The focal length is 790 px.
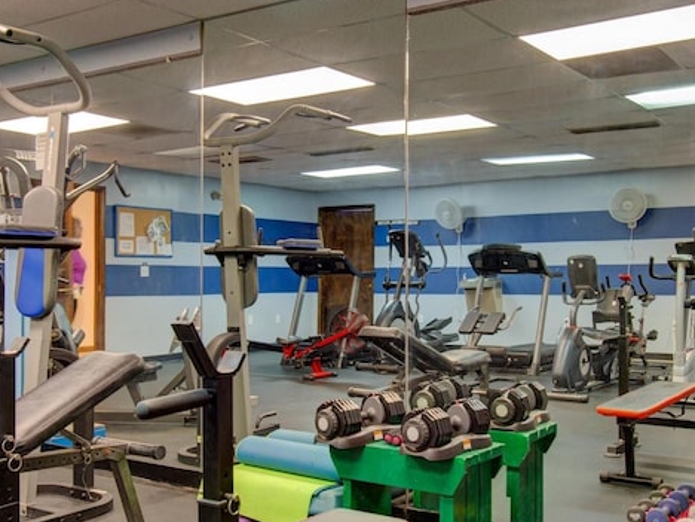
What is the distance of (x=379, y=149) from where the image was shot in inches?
190

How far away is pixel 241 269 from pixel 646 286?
7.28ft

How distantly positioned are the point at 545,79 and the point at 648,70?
2.77 ft

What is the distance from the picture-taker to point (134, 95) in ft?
19.2

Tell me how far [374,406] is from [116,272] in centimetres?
456

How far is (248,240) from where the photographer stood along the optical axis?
421 cm

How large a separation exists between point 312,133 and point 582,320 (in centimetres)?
213

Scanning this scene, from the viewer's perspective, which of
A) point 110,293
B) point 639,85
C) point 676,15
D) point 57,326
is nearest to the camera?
point 676,15

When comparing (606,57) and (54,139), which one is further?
(606,57)

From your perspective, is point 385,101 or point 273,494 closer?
point 273,494

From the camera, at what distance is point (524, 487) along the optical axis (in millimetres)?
3469

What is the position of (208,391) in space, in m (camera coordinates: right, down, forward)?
(-0.27, 0.25, 1.52)

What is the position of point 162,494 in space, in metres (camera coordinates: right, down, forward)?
(-1.02, 1.28, 4.32)

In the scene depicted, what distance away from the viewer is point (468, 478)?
3.19 metres

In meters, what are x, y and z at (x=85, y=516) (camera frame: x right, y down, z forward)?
(-1.27, 1.24, 3.82)

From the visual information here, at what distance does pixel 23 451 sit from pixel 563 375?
381 centimetres

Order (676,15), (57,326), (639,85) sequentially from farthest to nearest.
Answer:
(57,326)
(639,85)
(676,15)

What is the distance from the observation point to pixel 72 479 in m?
4.64

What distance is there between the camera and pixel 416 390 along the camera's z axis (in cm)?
408

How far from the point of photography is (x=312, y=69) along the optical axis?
16.3ft

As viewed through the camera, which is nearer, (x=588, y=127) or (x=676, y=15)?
(x=676, y=15)

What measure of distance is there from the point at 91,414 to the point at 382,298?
1.91 metres

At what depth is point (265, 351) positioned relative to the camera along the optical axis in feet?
19.6
